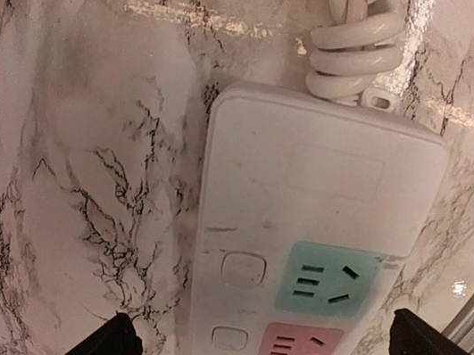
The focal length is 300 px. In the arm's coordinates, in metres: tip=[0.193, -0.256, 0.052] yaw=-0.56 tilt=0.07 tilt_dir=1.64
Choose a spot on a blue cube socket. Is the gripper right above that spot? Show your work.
Blue cube socket: at (328, 279)
Where the gripper would land: (264, 300)
Offset right in the picture ≈ 0.024 m
Offset up in the picture ≈ 0.010 m
Picture right, in the arm's axes = (cos(yaw), sin(yaw)) = (cos(-0.56), sin(-0.56)) = (0.847, -0.531)
Picture up, in the arm's axes = (-sin(yaw), cos(yaw)) = (0.531, 0.847)
Move = offset right · picture right + offset up · picture up = 0.024 · (0.847, -0.531) + 0.010 · (0.531, 0.847) = (0.026, -0.004) m
Goal = tip + move = (0.193, -0.256) + (0.026, -0.004) = (0.219, -0.260) m
Length of the move = √(0.026² + (-0.004)²) = 0.026 m
Lined up (within 0.02 m)? 0.026 ≥ 0.02, so no
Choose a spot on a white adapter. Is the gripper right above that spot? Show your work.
White adapter: at (319, 193)
Where the gripper would land: (264, 300)
Offset right in the picture ≈ 0.018 m
Offset up in the picture ≈ 0.045 m
Picture right, in the arm's axes = (cos(yaw), sin(yaw)) = (cos(-0.56), sin(-0.56)) = (0.847, -0.531)
Picture up, in the arm's axes = (-sin(yaw), cos(yaw)) = (0.531, 0.847)
Move = offset right · picture right + offset up · picture up = 0.018 · (0.847, -0.531) + 0.045 · (0.531, 0.847) = (0.039, 0.029) m
Goal = tip + move = (0.193, -0.256) + (0.039, 0.029) = (0.232, -0.227) m
Length of the move = √(0.039² + 0.029²) = 0.049 m
Lined up (within 0.02 m)? 0.049 ≥ 0.02, so no
